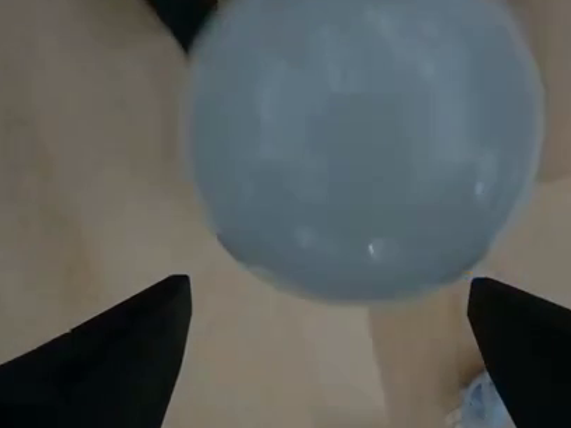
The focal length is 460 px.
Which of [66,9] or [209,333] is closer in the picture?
[66,9]

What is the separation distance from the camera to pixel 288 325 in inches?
9.50

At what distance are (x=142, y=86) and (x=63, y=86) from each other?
0.04 metres

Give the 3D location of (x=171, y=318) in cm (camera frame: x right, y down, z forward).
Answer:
(-2.3, 2.1, 9.0)

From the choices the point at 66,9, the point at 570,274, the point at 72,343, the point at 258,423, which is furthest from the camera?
the point at 258,423

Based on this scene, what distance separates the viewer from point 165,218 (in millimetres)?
223

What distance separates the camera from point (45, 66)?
0.20m

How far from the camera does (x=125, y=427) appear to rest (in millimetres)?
73

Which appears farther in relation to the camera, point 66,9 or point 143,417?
point 66,9

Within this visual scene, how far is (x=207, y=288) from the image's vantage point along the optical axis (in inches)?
9.25

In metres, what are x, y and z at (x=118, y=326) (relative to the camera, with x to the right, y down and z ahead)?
(-0.028, 0.019, 0.076)

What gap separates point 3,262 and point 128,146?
92 millimetres

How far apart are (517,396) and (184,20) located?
12.7 centimetres

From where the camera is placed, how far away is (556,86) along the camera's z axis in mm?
204

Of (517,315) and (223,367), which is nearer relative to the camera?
(517,315)

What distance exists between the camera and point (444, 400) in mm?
256

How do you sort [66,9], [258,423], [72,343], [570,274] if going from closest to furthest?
1. [72,343]
2. [66,9]
3. [570,274]
4. [258,423]

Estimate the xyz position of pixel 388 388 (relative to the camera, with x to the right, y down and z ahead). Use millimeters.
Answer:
(57, 97, 253)

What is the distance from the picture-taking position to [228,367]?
9.81 inches

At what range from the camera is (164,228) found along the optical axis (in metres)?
0.23

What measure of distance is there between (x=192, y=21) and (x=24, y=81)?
11.5cm

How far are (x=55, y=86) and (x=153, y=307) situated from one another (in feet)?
0.53

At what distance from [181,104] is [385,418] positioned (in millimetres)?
205
